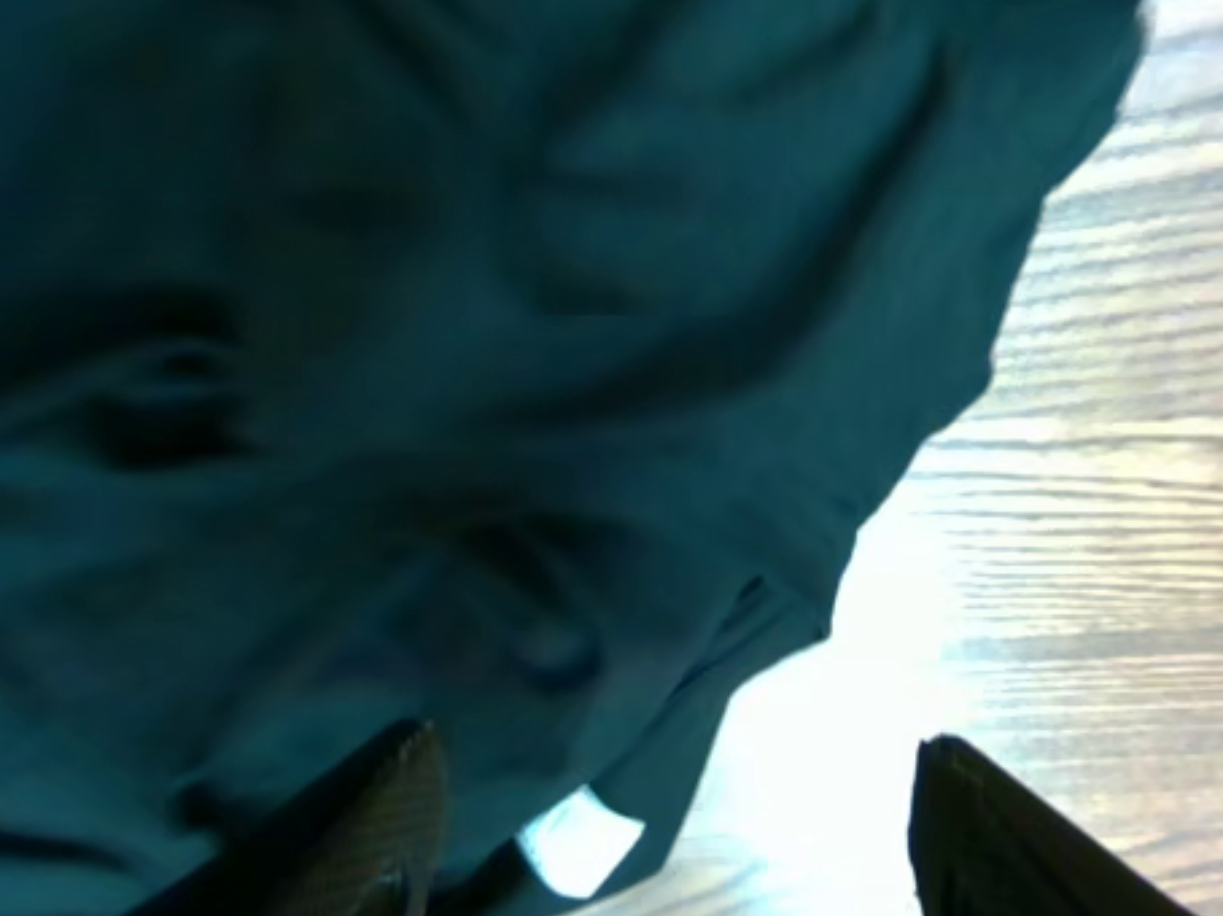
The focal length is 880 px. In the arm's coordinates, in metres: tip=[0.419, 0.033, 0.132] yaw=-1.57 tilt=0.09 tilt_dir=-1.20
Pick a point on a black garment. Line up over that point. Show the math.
Black garment: pixel (416, 303)
Spot straight below the gripper: (637, 378)
Error right in the picture ≈ -0.050 m
Error up in the picture ≈ 0.020 m
Picture right, in the arm's axes = (cos(yaw), sin(yaw)) = (cos(-1.57), sin(-1.57)) = (0.001, -1.000)
Picture up, in the arm's axes = (-sin(yaw), cos(yaw)) = (1.000, 0.001)
Move = error right * picture right + error up * picture up = -0.050 * (0.001, -1.000) + 0.020 * (1.000, 0.001) = (0.020, 0.050) m
Goal = tip + move = (0.419, 0.033) + (0.020, 0.050) = (0.439, 0.083) m
Length of the move = sqrt(0.020^2 + 0.050^2) = 0.054 m
Lined up already (within 0.02 m)? 0.054 >= 0.02, so no
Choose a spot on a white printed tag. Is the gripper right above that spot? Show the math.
White printed tag: pixel (577, 841)
Spot straight below the gripper: (637, 378)
Error right in the picture ≈ -0.019 m
Error up in the picture ≈ -0.123 m
Picture right, in the arm's axes = (cos(yaw), sin(yaw)) = (cos(-1.57), sin(-1.57)) = (0.001, -1.000)
Picture up, in the arm's axes = (-sin(yaw), cos(yaw)) = (1.000, 0.001)
Move = error right * picture right + error up * picture up = -0.019 * (0.001, -1.000) + (-0.123) * (1.000, 0.001) = (-0.123, 0.019) m
Goal = tip + move = (0.419, 0.033) + (-0.123, 0.019) = (0.296, 0.052) m
Length of the move = sqrt((-0.123)^2 + 0.019^2) = 0.124 m
Lined up (within 0.02 m)? 0.124 >= 0.02, so no
